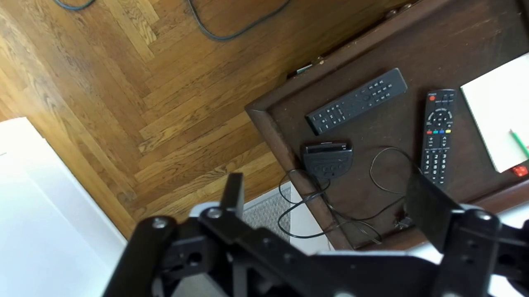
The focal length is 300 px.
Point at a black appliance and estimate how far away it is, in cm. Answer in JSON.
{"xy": [328, 160], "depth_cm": 56.4}
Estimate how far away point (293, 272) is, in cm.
7.9
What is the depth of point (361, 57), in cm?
53.2
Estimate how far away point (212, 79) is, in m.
1.24
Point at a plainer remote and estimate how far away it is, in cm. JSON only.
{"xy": [356, 101], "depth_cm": 53.9}
